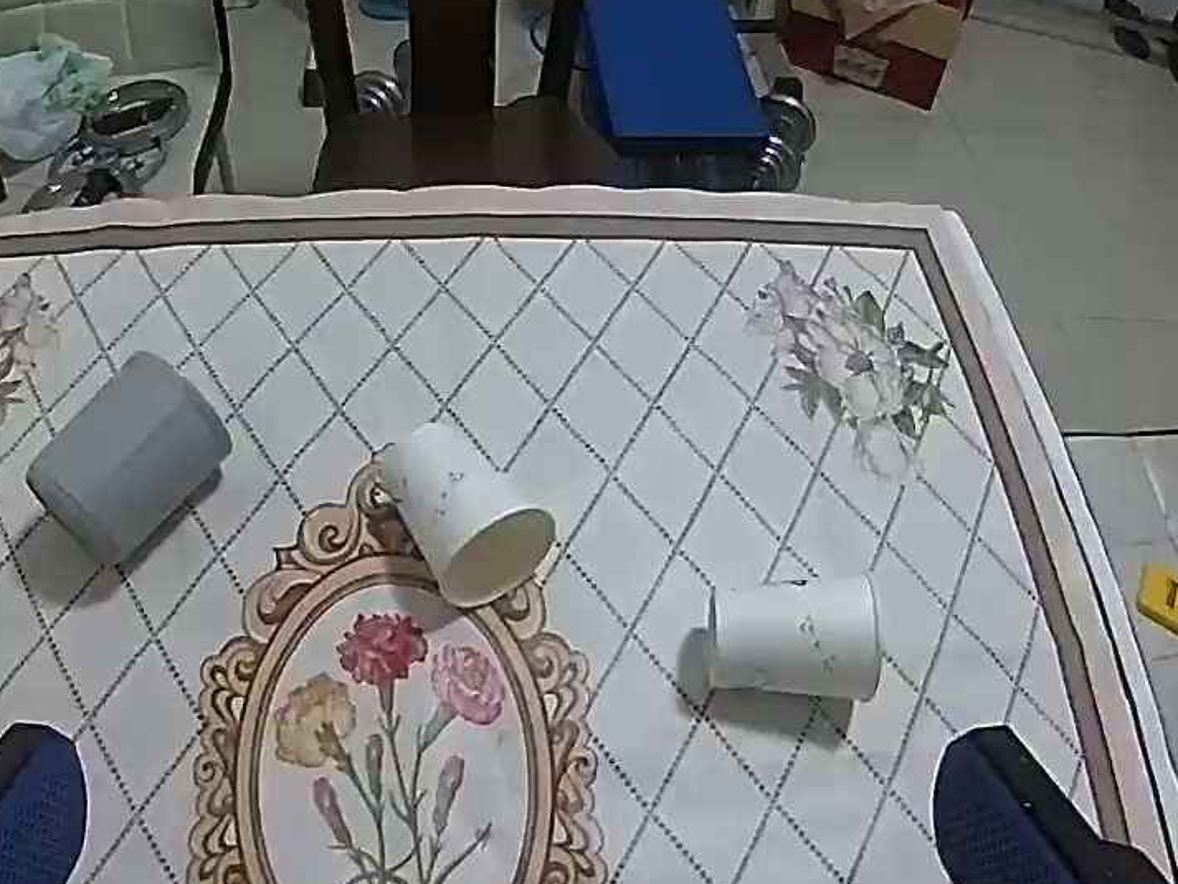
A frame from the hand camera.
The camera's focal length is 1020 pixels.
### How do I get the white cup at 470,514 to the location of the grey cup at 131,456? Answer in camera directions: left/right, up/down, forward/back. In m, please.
0.191 m left, 0.030 m up, 0.010 m forward.

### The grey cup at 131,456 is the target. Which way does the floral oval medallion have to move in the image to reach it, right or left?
Left.

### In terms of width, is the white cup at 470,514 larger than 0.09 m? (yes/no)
No.

